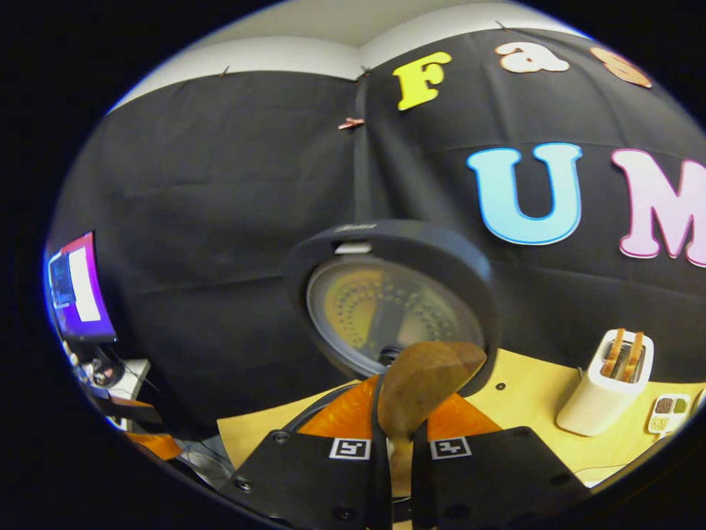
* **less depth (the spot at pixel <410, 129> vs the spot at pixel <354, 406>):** spot at pixel <354, 406>
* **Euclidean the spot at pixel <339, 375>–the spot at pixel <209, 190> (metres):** 1.166
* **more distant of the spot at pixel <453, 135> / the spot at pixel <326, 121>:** spot at pixel <326, 121>
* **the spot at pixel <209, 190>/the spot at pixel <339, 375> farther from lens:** spot at pixel <339, 375>
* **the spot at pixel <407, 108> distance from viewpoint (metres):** 0.764
